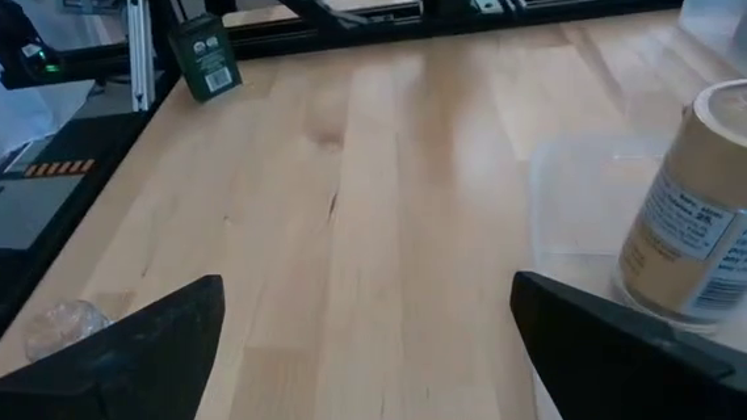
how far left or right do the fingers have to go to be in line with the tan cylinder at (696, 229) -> To line the gripper up with the tan cylinder at (696, 229), it needs to move 14.3 cm right.
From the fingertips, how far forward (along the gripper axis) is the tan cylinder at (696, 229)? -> For the fingertips to be even with the tan cylinder at (696, 229), the arm must advance 6.8 cm.
